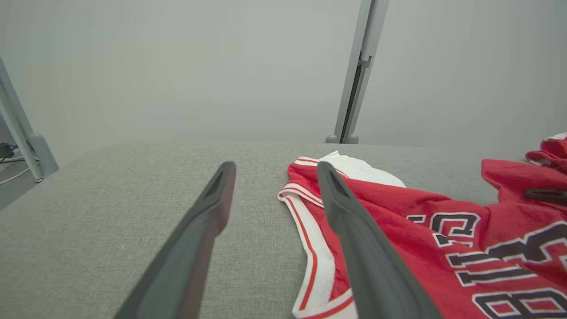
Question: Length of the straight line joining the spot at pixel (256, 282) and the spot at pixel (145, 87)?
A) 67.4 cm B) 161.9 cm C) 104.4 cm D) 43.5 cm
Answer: A)

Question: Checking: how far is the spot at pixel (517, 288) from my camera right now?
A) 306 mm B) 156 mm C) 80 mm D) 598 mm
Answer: B)

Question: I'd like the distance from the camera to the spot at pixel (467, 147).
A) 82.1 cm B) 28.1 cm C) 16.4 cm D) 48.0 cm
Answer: A)

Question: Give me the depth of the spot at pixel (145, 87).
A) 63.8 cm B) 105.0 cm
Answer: A)

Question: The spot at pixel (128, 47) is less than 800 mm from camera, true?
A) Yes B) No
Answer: A)

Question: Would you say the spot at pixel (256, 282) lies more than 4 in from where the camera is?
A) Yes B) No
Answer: A)

